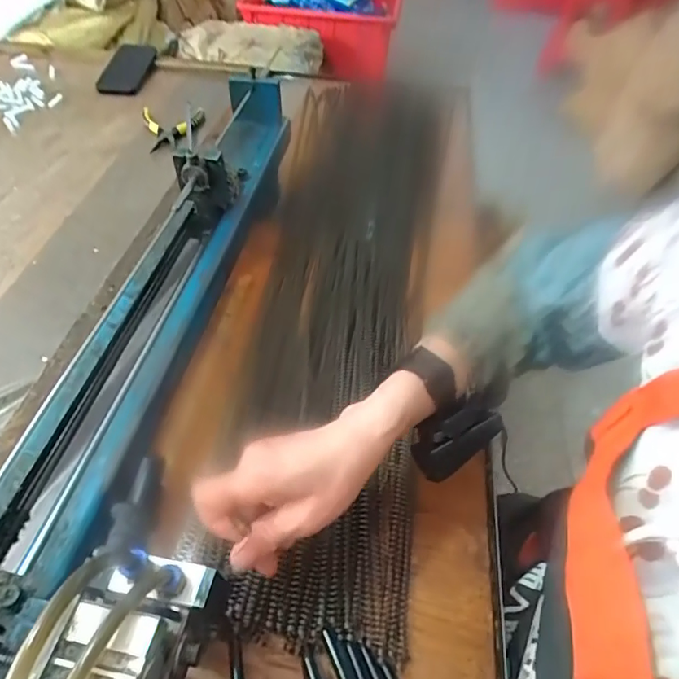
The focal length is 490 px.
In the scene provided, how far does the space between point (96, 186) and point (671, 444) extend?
787 millimetres

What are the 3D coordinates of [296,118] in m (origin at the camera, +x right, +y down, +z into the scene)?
(-0.093, -0.481, 1.061)

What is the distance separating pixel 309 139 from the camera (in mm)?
1103

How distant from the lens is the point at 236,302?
597 mm

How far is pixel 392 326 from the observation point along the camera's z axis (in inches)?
22.18

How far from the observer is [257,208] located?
684 millimetres

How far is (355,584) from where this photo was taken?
14.95 inches

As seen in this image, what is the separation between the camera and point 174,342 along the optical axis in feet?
1.47

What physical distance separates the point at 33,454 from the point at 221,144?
503 millimetres

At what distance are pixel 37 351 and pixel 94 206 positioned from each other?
265 millimetres

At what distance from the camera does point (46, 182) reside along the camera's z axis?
2.411ft

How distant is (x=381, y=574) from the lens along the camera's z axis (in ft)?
1.28

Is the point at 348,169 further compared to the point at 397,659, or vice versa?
the point at 348,169

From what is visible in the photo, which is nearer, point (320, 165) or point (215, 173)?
point (215, 173)

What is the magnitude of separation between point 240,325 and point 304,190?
0.71 m

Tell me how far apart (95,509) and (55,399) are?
0.11 metres

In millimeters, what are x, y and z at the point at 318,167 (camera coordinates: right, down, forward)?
(-50, -412, 1169)

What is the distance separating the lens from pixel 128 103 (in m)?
0.91

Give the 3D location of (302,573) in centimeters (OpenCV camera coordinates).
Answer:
(-2.8, 18.0, 37.5)

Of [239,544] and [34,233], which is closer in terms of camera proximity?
[239,544]

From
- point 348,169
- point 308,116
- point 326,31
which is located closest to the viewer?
point 308,116

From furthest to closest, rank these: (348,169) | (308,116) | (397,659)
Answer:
1. (348,169)
2. (308,116)
3. (397,659)

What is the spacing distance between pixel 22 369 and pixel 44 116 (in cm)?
57.0
